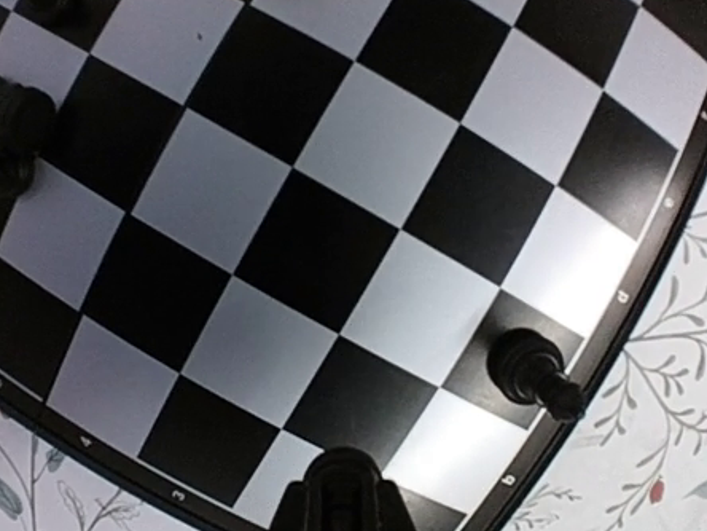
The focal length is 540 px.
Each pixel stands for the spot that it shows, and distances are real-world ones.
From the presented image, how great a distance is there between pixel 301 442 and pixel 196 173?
0.08 metres

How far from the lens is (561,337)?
0.15m

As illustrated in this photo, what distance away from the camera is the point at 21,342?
0.450ft

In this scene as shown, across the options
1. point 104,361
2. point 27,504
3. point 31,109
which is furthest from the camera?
point 27,504

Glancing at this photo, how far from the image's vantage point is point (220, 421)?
0.14 meters

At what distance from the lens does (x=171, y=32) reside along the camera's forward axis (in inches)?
5.02

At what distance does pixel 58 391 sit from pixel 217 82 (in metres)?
0.10

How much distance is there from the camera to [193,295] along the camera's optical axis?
138 mm

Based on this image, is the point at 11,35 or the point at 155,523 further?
the point at 155,523

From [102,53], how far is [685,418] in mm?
227

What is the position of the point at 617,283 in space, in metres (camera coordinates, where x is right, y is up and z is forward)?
(0.076, -0.006, 0.145)

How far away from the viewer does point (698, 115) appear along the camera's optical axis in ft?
0.46

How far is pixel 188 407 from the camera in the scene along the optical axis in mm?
142

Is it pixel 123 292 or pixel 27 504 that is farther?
pixel 27 504

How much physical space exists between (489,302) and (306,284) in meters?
0.05

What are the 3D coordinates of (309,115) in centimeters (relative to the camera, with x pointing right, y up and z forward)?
(-1.1, 3.8, 13.3)

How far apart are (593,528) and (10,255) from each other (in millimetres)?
217

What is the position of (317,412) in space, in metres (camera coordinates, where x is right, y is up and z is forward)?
(-0.010, -0.040, 0.144)

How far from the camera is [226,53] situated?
0.424 ft

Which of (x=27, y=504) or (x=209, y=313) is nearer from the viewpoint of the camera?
(x=209, y=313)

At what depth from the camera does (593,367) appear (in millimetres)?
148

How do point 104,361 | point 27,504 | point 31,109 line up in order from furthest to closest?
1. point 27,504
2. point 104,361
3. point 31,109

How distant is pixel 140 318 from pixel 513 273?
0.10m
